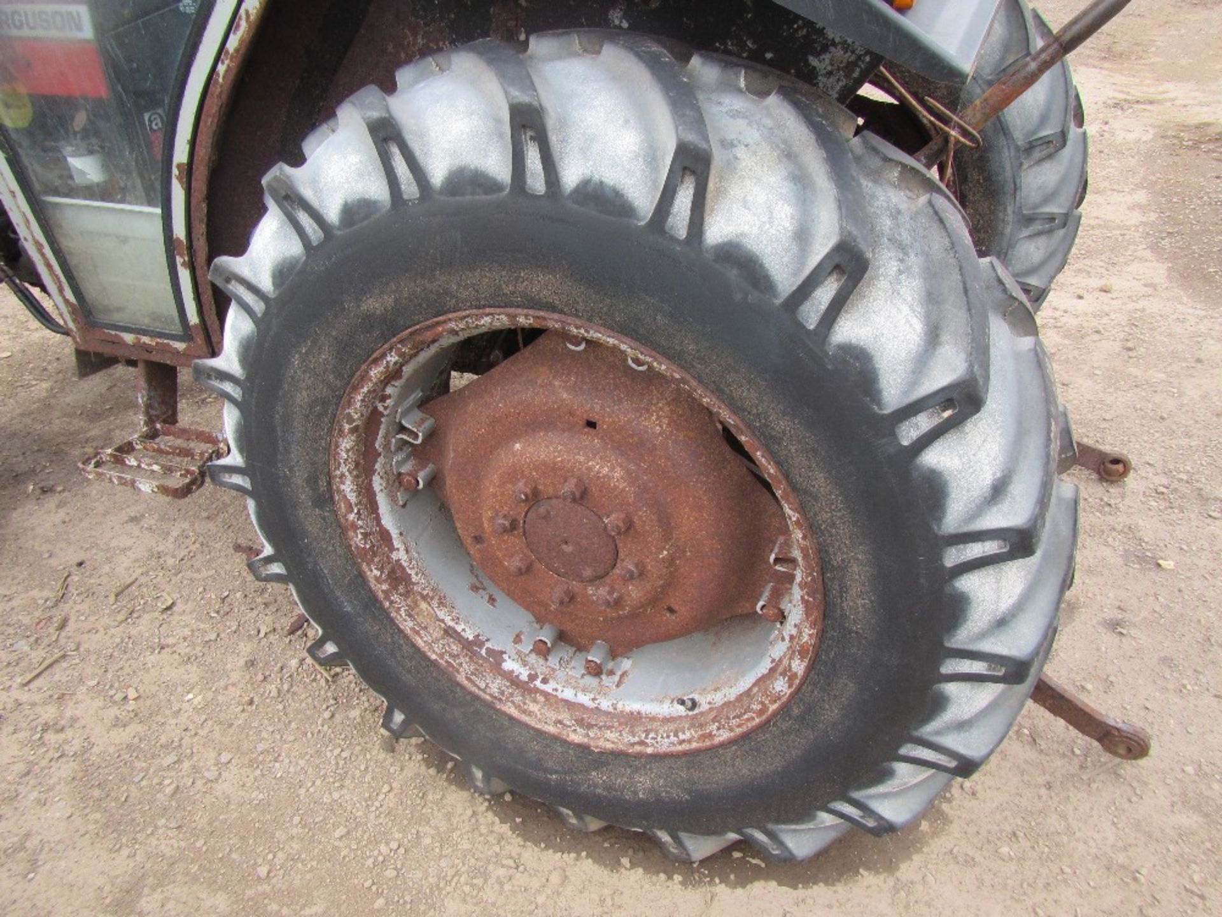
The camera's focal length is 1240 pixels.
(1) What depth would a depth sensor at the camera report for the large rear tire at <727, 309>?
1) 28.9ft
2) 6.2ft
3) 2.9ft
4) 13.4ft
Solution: 2) 6.2ft
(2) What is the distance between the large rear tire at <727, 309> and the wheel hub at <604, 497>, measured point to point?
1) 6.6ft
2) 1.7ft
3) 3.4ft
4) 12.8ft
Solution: 2) 1.7ft
